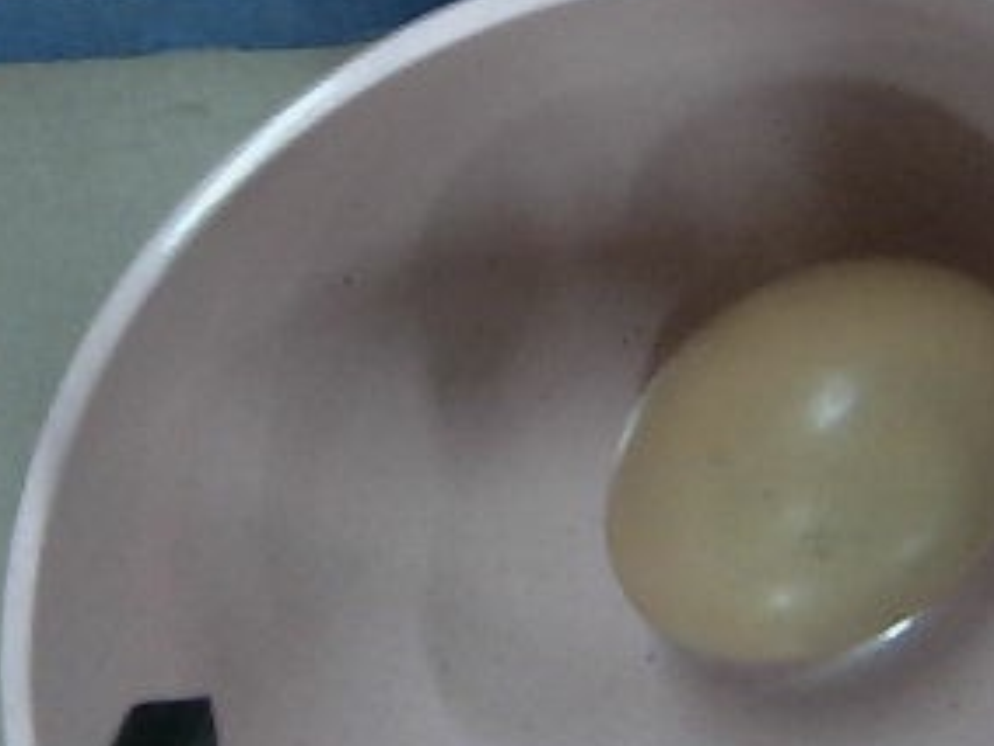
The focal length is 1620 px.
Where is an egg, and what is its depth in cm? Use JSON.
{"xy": [782, 516], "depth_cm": 18.4}
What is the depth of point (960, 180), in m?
0.194
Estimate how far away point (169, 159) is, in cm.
20.8
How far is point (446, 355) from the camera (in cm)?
20.4
